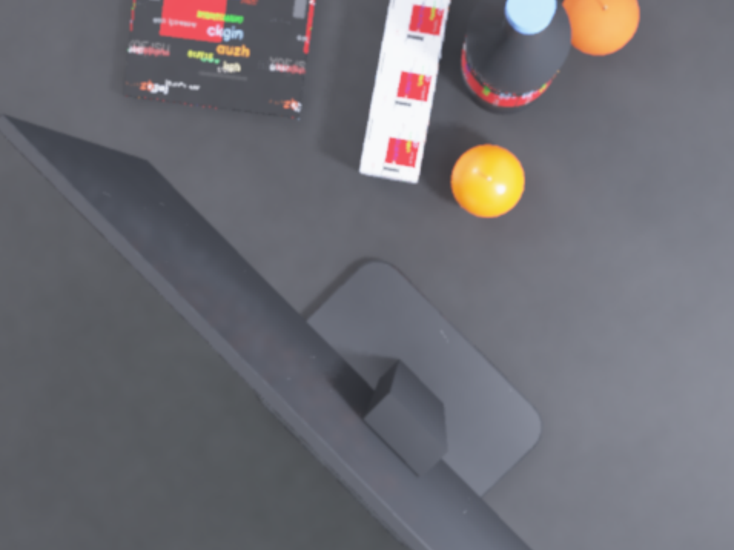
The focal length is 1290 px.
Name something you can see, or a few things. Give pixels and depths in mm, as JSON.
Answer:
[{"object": "monitor", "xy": [340, 400], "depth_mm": 853}, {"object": "bottle", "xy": [513, 46], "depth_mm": 894}, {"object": "box", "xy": [407, 71], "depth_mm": 1093}]

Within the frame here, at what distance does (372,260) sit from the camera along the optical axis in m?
1.13

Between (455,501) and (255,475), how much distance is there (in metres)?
0.29

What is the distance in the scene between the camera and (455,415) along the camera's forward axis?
1125 millimetres

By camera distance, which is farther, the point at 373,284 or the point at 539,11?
the point at 373,284

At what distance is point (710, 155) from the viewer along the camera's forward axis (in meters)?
1.12

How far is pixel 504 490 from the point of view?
113.4 centimetres

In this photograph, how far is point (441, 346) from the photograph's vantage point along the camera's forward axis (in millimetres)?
1124

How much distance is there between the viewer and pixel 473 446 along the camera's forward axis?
112.5cm

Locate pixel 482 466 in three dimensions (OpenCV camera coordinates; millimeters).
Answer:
(101, 167, 1124)

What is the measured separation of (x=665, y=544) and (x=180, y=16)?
62.7 cm

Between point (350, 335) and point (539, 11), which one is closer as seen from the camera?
point (539, 11)

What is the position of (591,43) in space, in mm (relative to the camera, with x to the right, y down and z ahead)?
(186, -191, 1077)

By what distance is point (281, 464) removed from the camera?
1.14 metres

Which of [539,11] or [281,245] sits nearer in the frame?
[539,11]

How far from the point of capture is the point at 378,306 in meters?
1.13

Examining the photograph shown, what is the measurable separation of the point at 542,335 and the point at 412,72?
0.25 meters

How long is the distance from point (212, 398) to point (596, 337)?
343 mm
